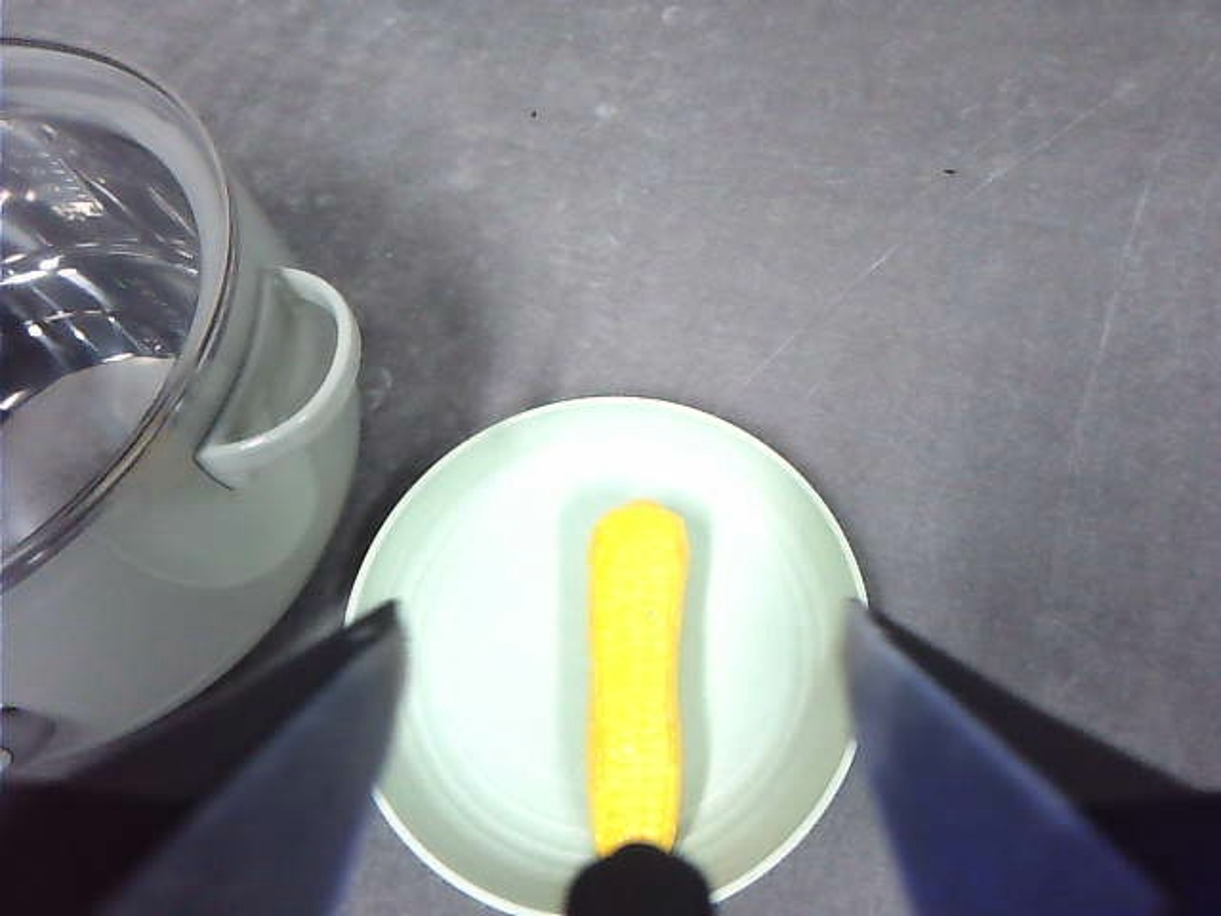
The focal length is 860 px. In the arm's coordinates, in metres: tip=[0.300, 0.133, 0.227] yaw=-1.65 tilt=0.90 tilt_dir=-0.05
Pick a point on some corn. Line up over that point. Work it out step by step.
Corn: pixel (634, 668)
Spot straight below the gripper: (636, 804)
Offset right in the image ≈ -0.001 m
Offset up in the image ≈ 0.044 m
Image right, in the arm's axes = (cos(yaw), sin(yaw)) = (cos(-1.65), sin(-1.65)) = (-0.079, -0.997)
Image up, in the arm's axes = (-sin(yaw), cos(yaw)) = (0.997, -0.079)
Move = offset right * image right + offset up * image up = -0.001 * (-0.079, -0.997) + 0.044 * (0.997, -0.079) = (0.044, -0.002) m
Target = tip + move = (0.300, 0.133) + (0.044, -0.002) = (0.344, 0.131) m
Length of the move = sqrt(0.044^2 + (-0.002)^2) = 0.044 m
Lined up already (within 0.02 m)? 0.044 >= 0.02, so no
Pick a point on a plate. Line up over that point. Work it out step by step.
Plate: pixel (479, 632)
Spot straight below the gripper: (636, 804)
Offset right in the image ≈ -0.065 m
Offset up in the image ≈ 0.069 m
Image right, in the arm's axes = (cos(yaw), sin(yaw)) = (cos(-1.65), sin(-1.65)) = (-0.079, -0.997)
Image up, in the arm's axes = (-sin(yaw), cos(yaw)) = (0.997, -0.079)
Move = offset right * image right + offset up * image up = -0.065 * (-0.079, -0.997) + 0.069 * (0.997, -0.079) = (0.074, 0.059) m
Target = tip + move = (0.300, 0.133) + (0.074, 0.059) = (0.374, 0.192) m
Length of the move = sqrt(0.074^2 + 0.059^2) = 0.095 m
Lined up already (within 0.02 m)? 0.095 >= 0.02, so no
